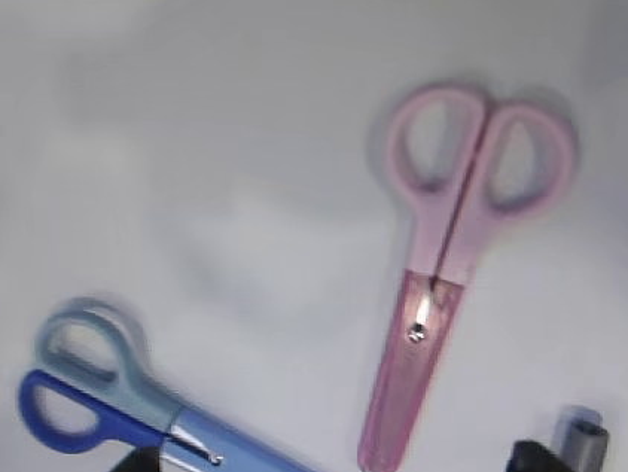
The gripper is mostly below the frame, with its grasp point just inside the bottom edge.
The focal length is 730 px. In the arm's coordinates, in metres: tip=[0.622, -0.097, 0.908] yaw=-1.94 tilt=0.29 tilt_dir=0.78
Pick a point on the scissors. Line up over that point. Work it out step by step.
Scissors: pixel (457, 216)
Going straight down, the gripper lands at: (412, 294)
Gap right in the image ≈ 0.012 m
Gap up in the image ≈ 0.023 m
Image right, in the arm's axes = (cos(yaw), sin(yaw)) = (cos(-1.94), sin(-1.94)) = (-0.361, -0.933)
Image up, in the arm's axes = (-sin(yaw), cos(yaw)) = (0.933, -0.361)
Move = gap right · image right + gap up · image up = 0.012 · (-0.361, -0.933) + 0.023 · (0.933, -0.361) = (0.017, -0.019) m
New position = tip + move = (0.622, -0.097) + (0.017, -0.019) = (0.639, -0.116) m
Length of the move = √(0.017² + (-0.019)²) = 0.025 m
Lined up already (within 0.02 m)? 0.025 ≥ 0.02, so no
